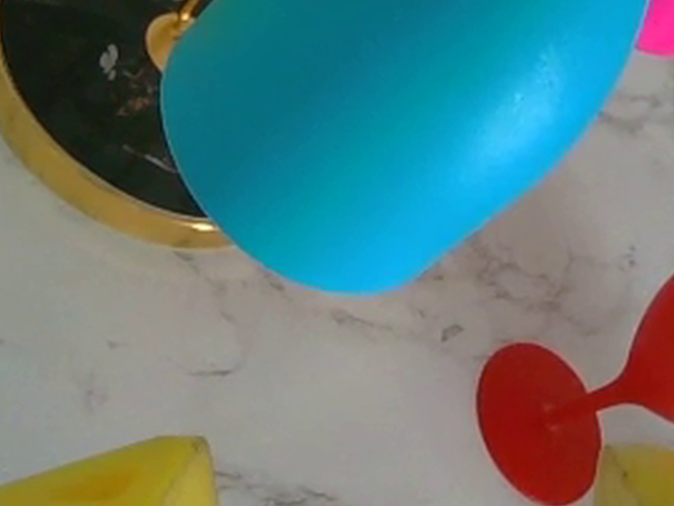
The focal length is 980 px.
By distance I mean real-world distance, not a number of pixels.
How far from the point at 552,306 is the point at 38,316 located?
0.253 metres

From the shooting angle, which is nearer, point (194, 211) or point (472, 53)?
point (472, 53)

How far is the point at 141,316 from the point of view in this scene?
1.184 ft

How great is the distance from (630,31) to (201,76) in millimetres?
89

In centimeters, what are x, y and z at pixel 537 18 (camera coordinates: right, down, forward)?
(3.5, -4.1, 16.8)

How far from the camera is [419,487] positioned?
0.397 metres

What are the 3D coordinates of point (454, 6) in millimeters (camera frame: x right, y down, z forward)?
(21, -43, 170)

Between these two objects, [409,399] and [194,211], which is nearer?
[194,211]

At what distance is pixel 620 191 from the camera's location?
0.557m

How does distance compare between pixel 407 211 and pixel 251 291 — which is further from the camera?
pixel 251 291

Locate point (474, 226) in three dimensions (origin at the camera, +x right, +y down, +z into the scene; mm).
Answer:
(30, -6, 212)

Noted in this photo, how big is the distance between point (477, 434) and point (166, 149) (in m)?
0.179

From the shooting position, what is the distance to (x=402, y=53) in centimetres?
17.6

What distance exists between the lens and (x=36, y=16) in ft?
1.187

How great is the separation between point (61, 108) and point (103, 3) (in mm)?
53

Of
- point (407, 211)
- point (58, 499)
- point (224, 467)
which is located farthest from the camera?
point (224, 467)

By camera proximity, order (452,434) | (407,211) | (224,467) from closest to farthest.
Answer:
(407,211), (224,467), (452,434)

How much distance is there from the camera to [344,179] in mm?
195

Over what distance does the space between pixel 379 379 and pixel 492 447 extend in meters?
0.061

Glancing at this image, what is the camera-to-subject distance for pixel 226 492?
0.352 m

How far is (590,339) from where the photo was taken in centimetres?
49.1

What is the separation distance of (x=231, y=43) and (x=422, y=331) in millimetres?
251

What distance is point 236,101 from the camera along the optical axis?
0.200 meters
